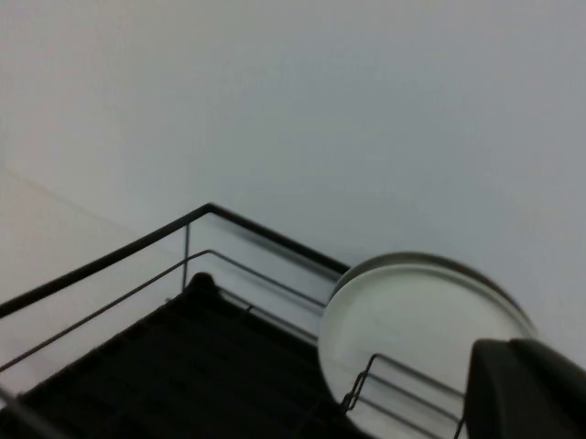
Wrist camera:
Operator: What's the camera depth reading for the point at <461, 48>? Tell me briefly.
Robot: Somewhere near 0.427 m.
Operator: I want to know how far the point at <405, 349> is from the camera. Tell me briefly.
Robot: About 0.489 m.
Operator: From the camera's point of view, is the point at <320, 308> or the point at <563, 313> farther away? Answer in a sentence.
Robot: It's the point at <320, 308>.
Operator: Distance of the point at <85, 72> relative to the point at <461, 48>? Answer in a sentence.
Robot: I get 0.389 m.
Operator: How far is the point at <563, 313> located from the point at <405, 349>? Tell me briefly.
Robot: ~0.140 m
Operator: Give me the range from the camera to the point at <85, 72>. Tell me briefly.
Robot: 0.597 m, roughly.
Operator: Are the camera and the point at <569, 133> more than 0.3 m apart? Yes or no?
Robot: yes
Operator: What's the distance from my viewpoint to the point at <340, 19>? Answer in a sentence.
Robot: That's 0.456 m.
